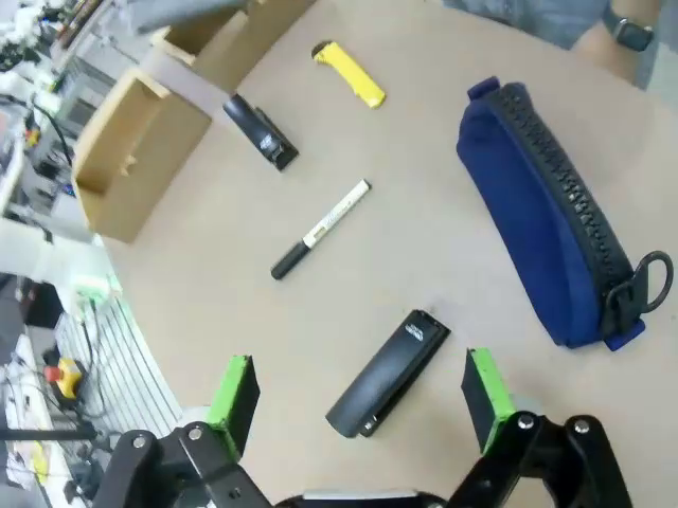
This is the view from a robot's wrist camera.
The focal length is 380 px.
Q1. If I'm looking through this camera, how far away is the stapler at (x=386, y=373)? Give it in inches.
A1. 11.0 inches

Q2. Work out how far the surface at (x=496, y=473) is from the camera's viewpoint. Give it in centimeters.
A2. 7.6 centimeters

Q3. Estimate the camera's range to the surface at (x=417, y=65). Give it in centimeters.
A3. 38.5 centimeters

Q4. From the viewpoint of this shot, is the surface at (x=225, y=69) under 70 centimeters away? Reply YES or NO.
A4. YES

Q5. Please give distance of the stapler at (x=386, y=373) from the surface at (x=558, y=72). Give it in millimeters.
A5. 333 millimeters

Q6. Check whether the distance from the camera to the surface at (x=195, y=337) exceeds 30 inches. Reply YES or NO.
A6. NO

